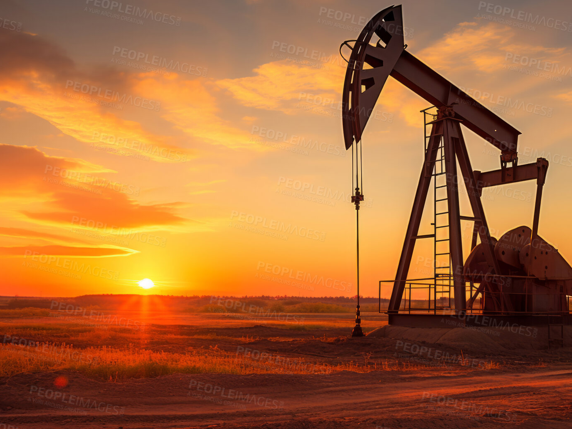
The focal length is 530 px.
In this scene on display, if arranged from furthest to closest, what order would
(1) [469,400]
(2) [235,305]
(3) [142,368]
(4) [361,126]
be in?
(2) [235,305], (4) [361,126], (3) [142,368], (1) [469,400]

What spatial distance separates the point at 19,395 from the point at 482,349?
10.9 m

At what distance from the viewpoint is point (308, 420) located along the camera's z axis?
251 inches

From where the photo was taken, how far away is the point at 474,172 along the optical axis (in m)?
17.8

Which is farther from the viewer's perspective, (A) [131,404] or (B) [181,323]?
(B) [181,323]

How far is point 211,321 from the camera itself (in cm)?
4223

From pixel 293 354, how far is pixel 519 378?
21.1 ft

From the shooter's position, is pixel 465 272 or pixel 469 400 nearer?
pixel 469 400

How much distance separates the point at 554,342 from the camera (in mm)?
15427

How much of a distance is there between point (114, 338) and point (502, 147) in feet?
53.4

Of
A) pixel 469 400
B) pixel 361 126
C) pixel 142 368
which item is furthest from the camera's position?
pixel 361 126

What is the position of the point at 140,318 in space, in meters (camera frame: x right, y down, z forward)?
(-12.28, 8.83, 45.62)

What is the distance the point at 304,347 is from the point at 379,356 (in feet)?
9.62

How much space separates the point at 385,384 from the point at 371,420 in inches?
123

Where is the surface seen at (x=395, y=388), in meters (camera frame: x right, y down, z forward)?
(1.87, 2.96, 8.94)

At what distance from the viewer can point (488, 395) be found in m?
8.11

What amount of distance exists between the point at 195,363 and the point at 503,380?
20.3 ft

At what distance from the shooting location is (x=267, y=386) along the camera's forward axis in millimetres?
8980

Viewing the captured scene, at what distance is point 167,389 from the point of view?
843cm

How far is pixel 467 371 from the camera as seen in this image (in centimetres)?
1105

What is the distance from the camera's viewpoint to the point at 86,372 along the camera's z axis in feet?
31.6

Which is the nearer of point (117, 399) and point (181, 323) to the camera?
point (117, 399)

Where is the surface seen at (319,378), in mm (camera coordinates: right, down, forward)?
(623, 3055, 9888)
